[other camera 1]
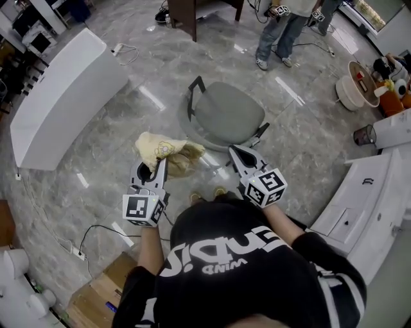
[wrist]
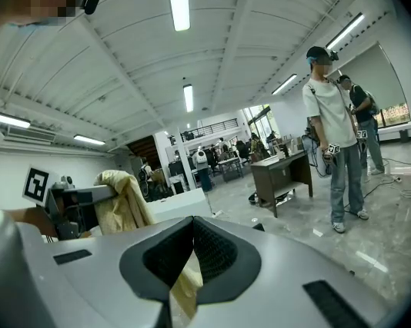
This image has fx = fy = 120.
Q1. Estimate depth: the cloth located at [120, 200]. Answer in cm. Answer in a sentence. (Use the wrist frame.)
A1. The camera is 17 cm from the cloth located at [120, 200].

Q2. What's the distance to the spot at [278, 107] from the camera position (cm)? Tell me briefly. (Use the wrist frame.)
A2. Around 466 cm.

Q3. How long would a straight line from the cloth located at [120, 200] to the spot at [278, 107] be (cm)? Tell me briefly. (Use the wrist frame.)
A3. Roughly 633 cm.

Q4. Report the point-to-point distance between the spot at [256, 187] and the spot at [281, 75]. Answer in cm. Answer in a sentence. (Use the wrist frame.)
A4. They're about 332 cm apart.

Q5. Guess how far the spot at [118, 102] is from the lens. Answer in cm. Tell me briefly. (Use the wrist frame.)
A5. Around 207 cm.

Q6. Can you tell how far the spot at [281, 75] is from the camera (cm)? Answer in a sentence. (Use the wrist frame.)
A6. The spot at [281, 75] sits about 258 cm away.

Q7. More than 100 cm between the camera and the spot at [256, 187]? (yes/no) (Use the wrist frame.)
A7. Yes

